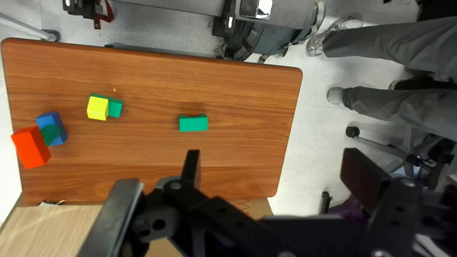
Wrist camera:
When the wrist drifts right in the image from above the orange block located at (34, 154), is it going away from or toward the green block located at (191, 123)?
toward

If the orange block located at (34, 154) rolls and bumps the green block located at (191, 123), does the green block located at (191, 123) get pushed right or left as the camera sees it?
right

